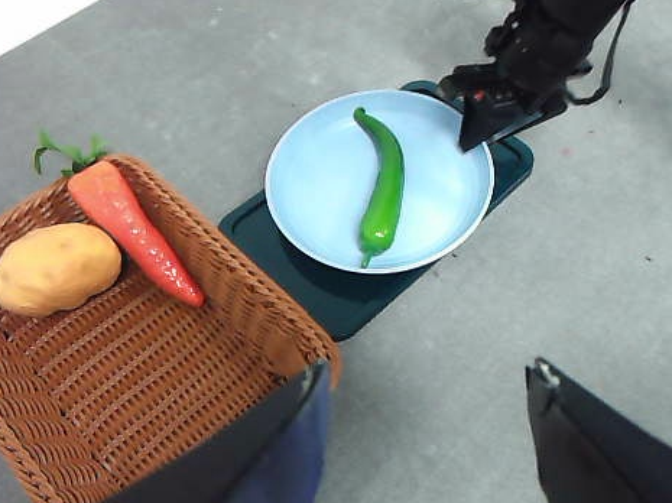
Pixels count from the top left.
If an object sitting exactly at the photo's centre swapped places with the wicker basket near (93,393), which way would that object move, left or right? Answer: left
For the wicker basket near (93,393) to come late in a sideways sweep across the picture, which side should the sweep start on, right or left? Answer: right
